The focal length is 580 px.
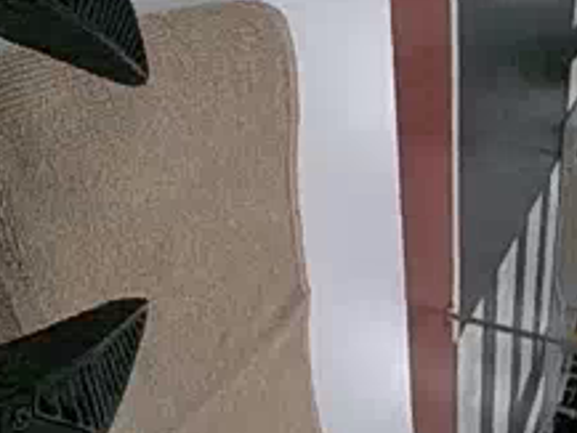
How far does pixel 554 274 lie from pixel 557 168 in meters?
1.43

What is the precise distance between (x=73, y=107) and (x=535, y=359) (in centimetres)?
712.3

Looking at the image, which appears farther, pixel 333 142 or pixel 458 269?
pixel 458 269

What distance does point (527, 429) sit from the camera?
21.796 ft

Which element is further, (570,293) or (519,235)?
(570,293)

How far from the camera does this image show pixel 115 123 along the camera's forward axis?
0.25 metres

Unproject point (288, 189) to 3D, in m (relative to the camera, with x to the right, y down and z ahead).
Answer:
(0.001, -0.017, 0.357)

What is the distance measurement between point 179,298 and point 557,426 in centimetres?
1000.1

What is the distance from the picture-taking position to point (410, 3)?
8.074 feet

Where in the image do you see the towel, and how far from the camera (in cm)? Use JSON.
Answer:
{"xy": [182, 166], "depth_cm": 28.5}

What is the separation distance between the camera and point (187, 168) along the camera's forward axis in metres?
0.29

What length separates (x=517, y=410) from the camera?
232.43 inches

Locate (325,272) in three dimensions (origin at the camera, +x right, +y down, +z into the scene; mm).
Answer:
(30, 42, 440)

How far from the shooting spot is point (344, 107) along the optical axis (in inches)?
16.55

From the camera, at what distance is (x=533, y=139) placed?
4.73 metres

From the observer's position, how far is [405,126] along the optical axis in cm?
262.4

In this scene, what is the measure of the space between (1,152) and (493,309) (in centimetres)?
458.1

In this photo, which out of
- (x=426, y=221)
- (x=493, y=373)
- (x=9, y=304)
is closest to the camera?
(x=9, y=304)
